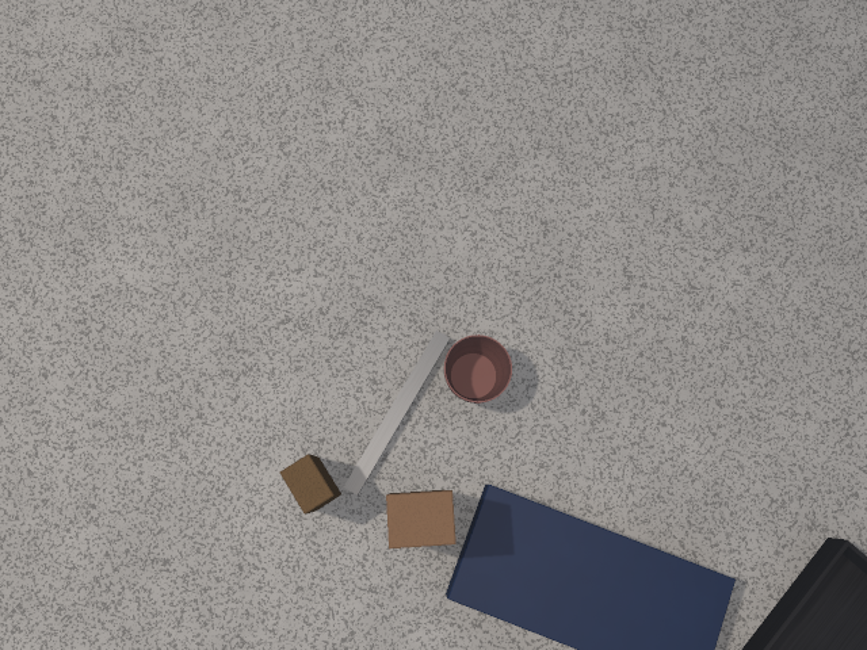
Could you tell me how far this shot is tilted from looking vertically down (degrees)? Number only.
11
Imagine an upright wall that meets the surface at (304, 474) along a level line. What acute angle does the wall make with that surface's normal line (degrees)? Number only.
0
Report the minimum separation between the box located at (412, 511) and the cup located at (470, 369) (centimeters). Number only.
6.5
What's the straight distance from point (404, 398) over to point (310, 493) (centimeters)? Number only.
11.5
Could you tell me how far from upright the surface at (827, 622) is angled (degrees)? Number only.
90
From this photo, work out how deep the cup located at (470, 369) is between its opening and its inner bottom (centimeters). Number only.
4.3
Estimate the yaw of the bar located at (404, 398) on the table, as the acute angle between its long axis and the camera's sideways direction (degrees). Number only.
60
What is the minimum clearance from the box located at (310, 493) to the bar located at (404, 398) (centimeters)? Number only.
0.4
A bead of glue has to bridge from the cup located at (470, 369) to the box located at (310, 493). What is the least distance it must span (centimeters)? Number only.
10.9
